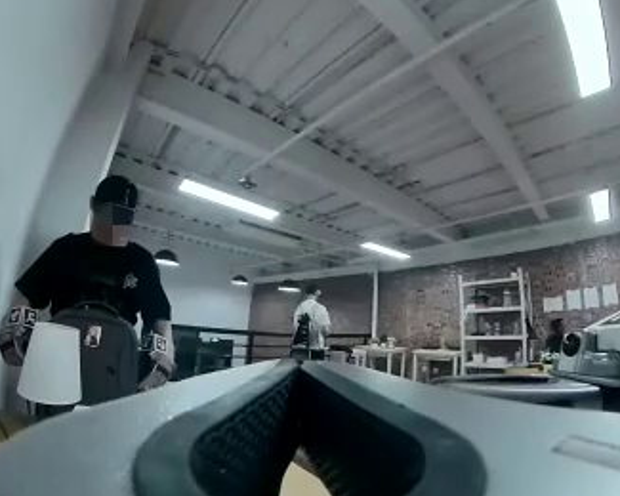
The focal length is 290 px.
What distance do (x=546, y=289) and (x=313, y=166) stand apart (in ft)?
13.24

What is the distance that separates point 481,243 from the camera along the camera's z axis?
4578 mm

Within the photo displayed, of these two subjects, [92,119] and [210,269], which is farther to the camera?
[210,269]

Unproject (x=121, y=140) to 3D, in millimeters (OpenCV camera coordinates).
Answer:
(-2173, -1226, 2785)

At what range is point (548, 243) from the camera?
3.79 metres

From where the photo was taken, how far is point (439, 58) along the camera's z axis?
1.40 metres

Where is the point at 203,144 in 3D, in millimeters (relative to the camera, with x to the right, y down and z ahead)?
(-1163, -1134, 2889)

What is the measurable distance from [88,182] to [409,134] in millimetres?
2633

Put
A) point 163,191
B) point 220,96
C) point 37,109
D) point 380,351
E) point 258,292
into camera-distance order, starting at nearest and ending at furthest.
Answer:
point 37,109
point 220,96
point 163,191
point 380,351
point 258,292

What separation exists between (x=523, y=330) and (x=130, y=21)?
524.8 centimetres

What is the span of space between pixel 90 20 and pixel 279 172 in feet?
9.02

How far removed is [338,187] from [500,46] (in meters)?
1.94

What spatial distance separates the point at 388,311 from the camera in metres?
5.56

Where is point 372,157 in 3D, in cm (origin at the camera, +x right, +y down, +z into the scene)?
(70.0, -99.0, 304.2)

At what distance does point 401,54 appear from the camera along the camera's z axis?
170.6 centimetres

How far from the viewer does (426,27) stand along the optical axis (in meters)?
1.23

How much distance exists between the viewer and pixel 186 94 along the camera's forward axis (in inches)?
76.32

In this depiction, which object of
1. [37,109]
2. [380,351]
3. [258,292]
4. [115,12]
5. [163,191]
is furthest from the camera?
[258,292]

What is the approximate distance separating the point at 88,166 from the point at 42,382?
1.27 m

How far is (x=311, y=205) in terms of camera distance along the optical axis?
4.49 metres

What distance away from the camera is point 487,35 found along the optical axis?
1.43m

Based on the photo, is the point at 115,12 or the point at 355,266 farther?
the point at 355,266

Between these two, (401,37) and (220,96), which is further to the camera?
(220,96)
